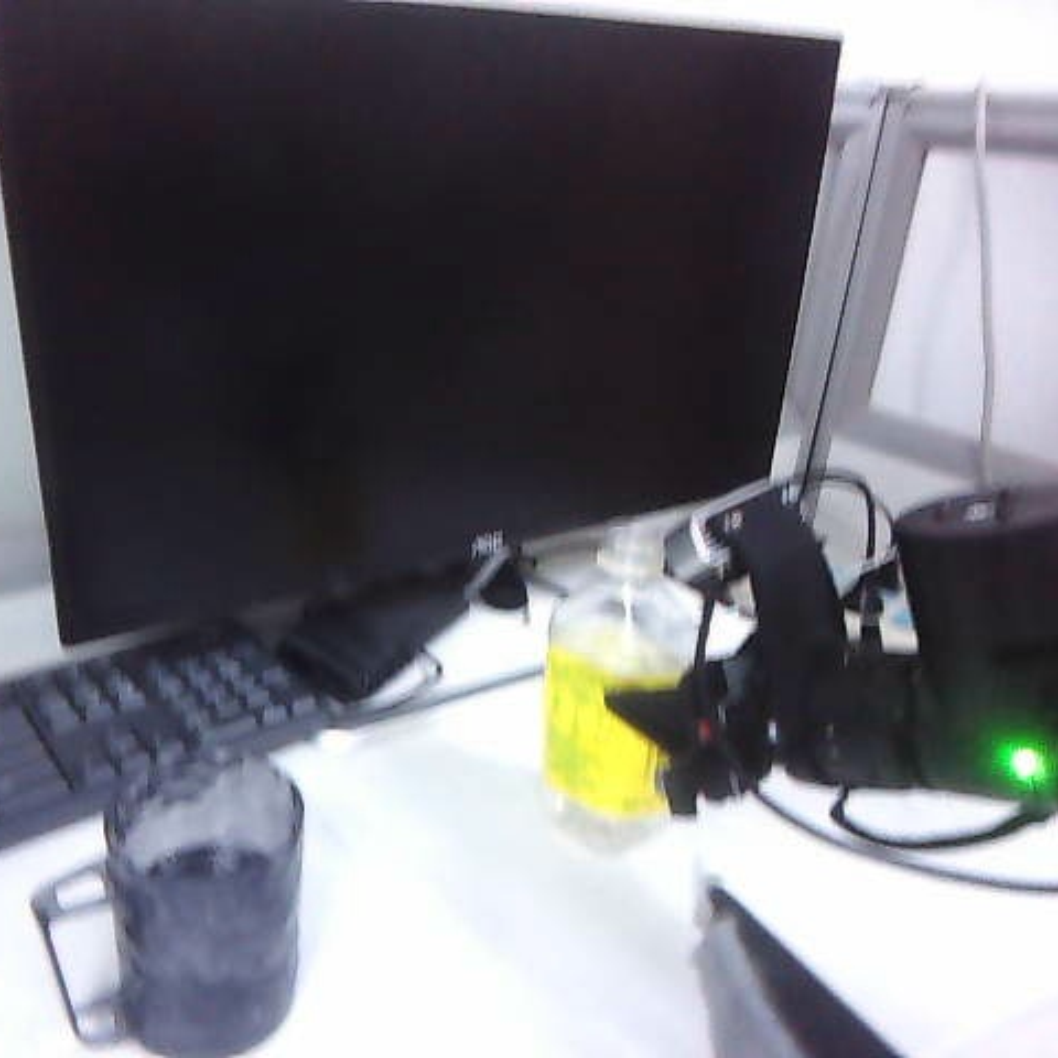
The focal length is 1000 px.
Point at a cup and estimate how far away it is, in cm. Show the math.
Location: (203, 964)
Edges: (31, 900), (296, 911)
Size in pixels = sqrt((296 - 31)^2 + (911 - 900)^2) = 265 px
Actual size: about 9.8 cm
Distance = focal length * actual size / size in pixels = 1000 * 9.8 / 265 = 37.0 cm
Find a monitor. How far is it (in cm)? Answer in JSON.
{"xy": [395, 287], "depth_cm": 54.3}
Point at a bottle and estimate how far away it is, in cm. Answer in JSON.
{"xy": [624, 629], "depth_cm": 46.7}
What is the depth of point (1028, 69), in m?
0.97
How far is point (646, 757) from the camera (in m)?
0.48
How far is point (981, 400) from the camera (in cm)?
83.8
